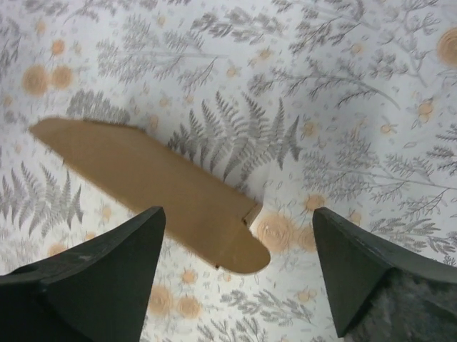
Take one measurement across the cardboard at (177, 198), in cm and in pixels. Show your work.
True size ≈ 23.1 cm
Edge pixels: (48, 118), (269, 255)
Size in the image = sqrt((269 - 48)^2 + (255 - 118)^2) = 260 px
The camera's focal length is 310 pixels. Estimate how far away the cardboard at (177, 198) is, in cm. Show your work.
Distance from the camera = focal length * true size / size in the image = 310 * 23.1 / 260 = 27.5 cm
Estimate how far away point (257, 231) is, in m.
0.353
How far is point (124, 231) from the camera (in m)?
0.109
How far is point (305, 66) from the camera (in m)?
0.332
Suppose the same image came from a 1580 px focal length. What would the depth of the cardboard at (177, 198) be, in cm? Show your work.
Distance from the camera = focal length * true size / size in the image = 1580 * 23.1 / 260 = 140.4 cm
